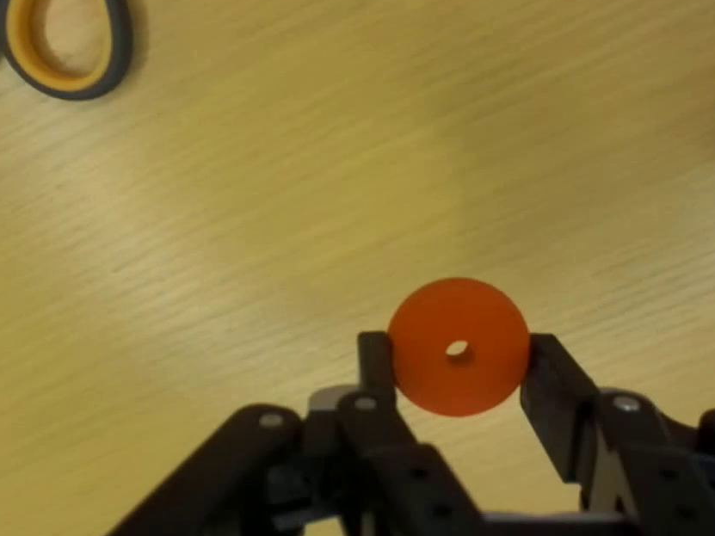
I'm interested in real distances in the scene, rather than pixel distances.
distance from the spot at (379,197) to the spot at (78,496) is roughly nineteen centimetres
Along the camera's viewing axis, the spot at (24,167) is twenty-two centimetres out.
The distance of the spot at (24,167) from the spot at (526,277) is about nineteen centimetres.
